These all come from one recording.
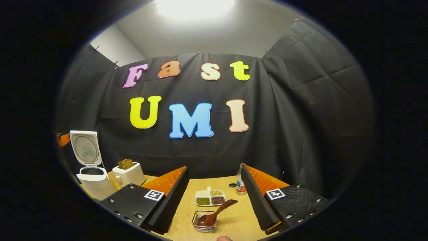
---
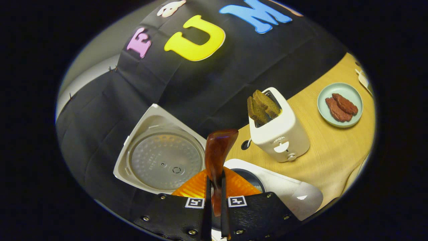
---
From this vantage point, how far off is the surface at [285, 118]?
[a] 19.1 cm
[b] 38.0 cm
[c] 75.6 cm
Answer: [a]
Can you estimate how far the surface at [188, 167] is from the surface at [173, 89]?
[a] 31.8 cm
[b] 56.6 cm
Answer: [b]
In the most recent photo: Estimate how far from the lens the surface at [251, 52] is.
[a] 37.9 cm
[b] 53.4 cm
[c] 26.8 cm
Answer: [a]
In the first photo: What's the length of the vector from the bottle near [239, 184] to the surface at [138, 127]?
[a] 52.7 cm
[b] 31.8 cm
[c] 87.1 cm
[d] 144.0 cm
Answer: [c]
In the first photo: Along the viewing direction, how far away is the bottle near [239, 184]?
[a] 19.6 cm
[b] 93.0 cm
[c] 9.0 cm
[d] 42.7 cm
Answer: [d]
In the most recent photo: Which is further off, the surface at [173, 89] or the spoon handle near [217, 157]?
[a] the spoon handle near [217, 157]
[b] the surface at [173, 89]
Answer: [b]
